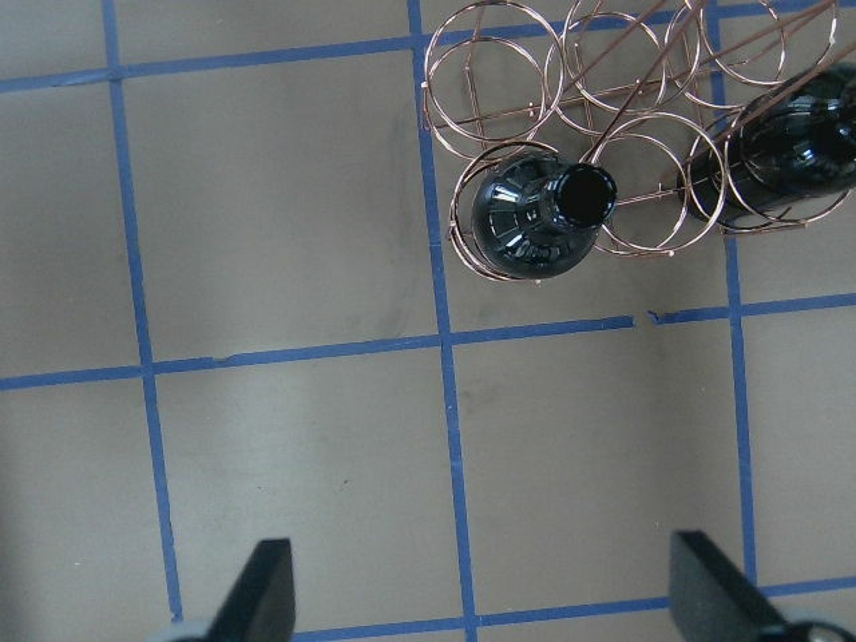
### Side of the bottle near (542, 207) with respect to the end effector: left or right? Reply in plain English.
To grasp the bottle near (542, 207), the jaws have to slide right.

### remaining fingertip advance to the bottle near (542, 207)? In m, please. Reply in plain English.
Ignoring sideways offset, the bottle near (542, 207) is ahead of the fingertips along the tool axis by 0.119 m.

